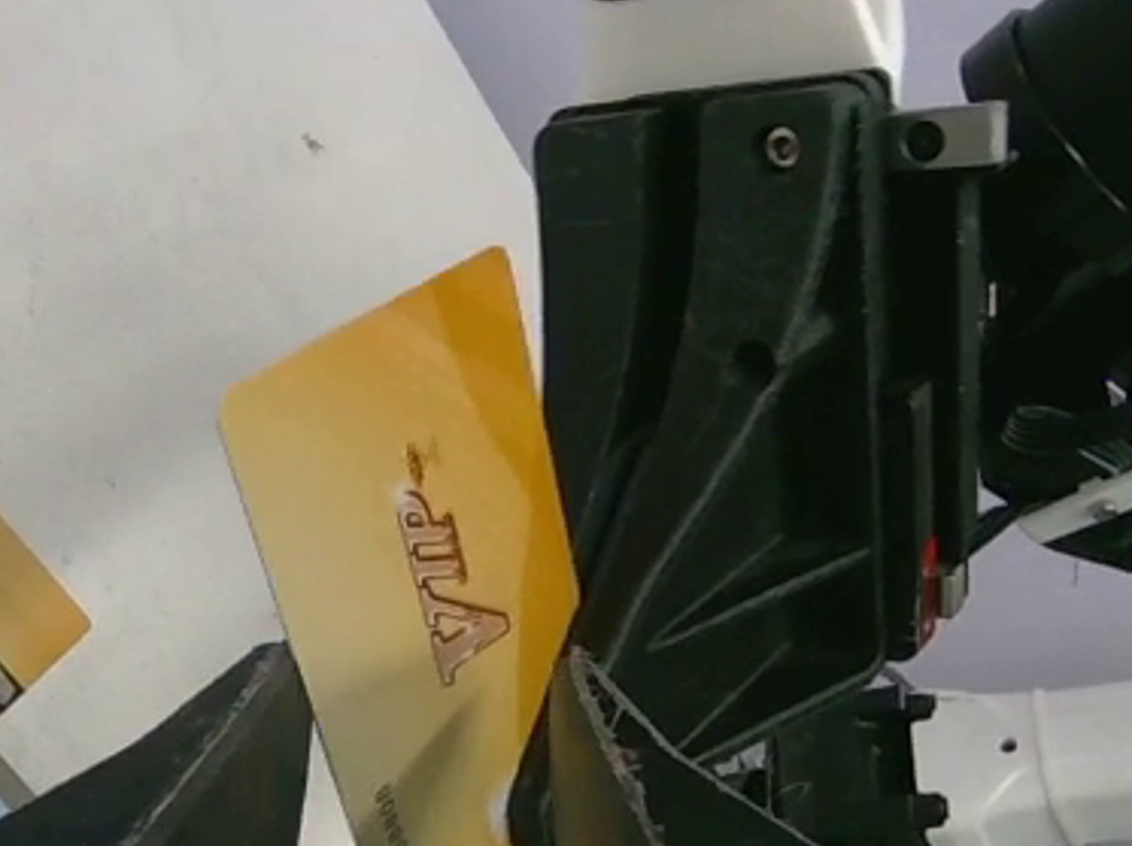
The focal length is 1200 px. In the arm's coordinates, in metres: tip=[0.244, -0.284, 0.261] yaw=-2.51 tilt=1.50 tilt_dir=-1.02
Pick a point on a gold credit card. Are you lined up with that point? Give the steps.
Gold credit card: at (393, 450)
Spot straight below the gripper: (405, 686)
Error right in the picture ≈ -0.016 m
Error up in the picture ≈ 0.023 m
Picture right, in the arm's axes = (cos(yaw), sin(yaw)) = (cos(-2.51), sin(-2.51)) = (-0.807, -0.590)
Picture up, in the arm's axes = (-sin(yaw), cos(yaw)) = (0.590, -0.807)
Move = error right × picture right + error up × picture up = -0.016 × (-0.807, -0.590) + 0.023 × (0.590, -0.807) = (0.026, -0.009) m
Goal = tip + move = (0.244, -0.284) + (0.026, -0.009) = (0.270, -0.293) m
Distance to move = √(0.026² + (-0.009)²) = 0.028 m
Lined up (within 0.02 m)? 0.028 ≥ 0.02, so no
